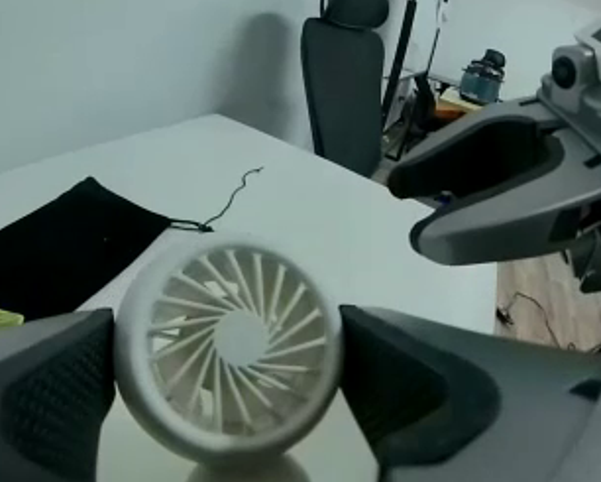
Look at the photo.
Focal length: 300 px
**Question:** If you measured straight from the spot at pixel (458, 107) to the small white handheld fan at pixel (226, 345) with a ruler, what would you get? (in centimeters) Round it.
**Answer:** Best guess: 197 cm.

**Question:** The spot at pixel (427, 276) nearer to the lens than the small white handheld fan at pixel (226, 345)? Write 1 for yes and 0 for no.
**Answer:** 0

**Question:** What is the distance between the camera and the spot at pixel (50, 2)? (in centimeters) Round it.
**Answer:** Depth: 24 cm.

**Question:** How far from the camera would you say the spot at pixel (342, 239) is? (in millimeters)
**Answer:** Estimated at 376 mm.

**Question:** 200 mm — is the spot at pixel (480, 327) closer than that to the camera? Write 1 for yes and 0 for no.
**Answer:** 0

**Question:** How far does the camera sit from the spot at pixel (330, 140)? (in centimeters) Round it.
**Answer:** The spot at pixel (330, 140) sits about 70 cm away.

